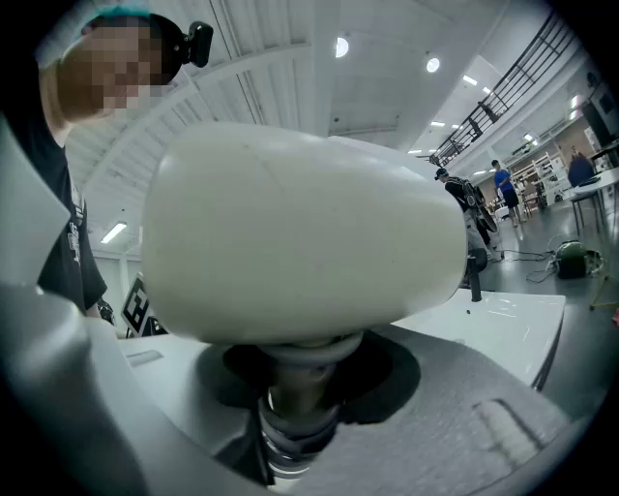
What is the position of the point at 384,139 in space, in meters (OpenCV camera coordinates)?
(3.139, -4.338, 5.012)

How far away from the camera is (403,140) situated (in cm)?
493.1

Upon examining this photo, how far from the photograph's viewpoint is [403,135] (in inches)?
188.21

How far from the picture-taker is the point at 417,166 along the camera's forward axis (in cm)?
288.1

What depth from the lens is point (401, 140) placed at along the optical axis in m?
4.955

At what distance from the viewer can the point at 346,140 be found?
3.086 meters

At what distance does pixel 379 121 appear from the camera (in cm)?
455.4

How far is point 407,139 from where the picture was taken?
15.846 ft

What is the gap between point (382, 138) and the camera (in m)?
5.014

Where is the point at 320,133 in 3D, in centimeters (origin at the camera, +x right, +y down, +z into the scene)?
(13.8, -139.1, 161.5)
